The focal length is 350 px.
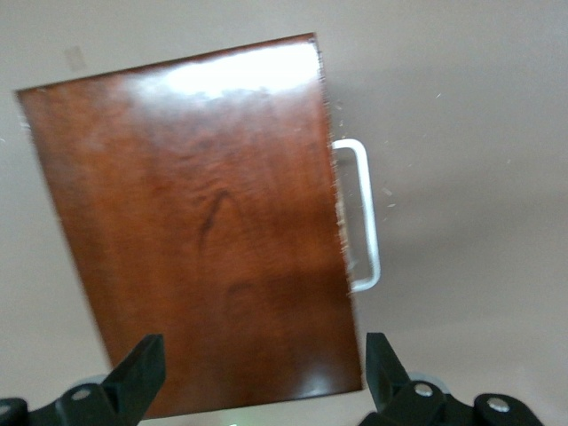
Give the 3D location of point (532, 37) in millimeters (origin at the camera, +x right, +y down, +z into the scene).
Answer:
(327, -239, 455)

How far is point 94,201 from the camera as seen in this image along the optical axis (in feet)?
1.010

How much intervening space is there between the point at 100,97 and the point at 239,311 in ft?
0.740

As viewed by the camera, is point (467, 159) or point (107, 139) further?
point (467, 159)

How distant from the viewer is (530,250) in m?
0.529

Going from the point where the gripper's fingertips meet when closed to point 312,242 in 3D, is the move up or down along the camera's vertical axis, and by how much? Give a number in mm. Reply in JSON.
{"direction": "up", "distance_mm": 39}

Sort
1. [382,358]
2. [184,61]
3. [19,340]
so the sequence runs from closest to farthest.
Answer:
[382,358] → [184,61] → [19,340]

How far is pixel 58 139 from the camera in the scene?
0.969 feet

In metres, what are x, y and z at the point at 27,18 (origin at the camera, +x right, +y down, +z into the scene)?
(-0.350, -0.269, 0.464)

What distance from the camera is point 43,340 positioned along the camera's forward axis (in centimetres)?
58.4

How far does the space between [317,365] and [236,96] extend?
0.267 metres

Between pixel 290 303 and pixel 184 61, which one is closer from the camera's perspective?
pixel 184 61

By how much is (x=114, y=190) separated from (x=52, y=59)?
1.027 ft

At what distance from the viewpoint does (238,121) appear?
0.289m

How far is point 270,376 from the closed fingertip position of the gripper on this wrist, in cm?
21.2

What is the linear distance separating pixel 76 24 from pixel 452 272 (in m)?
0.655

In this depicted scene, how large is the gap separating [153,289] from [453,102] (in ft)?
1.489

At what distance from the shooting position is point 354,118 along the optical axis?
1.595 feet

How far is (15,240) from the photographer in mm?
543

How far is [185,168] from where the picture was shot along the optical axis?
29.9 cm

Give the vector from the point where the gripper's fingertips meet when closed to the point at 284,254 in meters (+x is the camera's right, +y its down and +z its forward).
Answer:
(0.008, -0.028, 0.152)

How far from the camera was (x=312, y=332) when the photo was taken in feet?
1.105

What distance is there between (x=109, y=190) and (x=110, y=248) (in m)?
0.056

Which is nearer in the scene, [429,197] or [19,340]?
[429,197]

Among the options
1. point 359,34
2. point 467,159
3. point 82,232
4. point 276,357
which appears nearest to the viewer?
point 82,232

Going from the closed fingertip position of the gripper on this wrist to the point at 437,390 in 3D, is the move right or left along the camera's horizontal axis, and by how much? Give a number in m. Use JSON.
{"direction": "right", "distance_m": 0.056}

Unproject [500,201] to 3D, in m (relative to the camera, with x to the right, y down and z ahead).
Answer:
(0.321, -0.024, 0.511)
